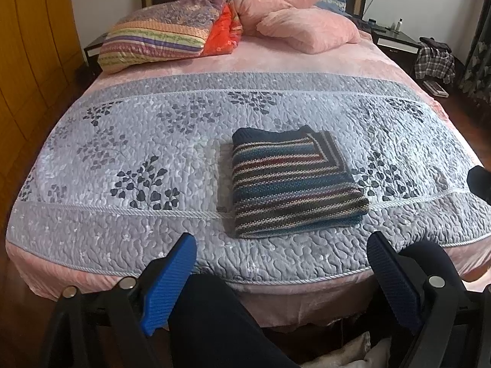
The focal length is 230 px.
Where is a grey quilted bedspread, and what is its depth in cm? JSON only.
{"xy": [129, 146], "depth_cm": 56.2}
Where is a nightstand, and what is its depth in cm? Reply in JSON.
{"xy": [396, 42], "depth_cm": 164.4}
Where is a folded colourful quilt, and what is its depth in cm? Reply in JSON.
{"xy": [160, 32], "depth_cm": 78.1}
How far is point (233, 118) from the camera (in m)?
0.669
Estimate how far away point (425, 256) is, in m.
0.374
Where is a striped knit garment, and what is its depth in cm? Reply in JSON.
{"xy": [295, 183], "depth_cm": 47.5}
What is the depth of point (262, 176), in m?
0.478
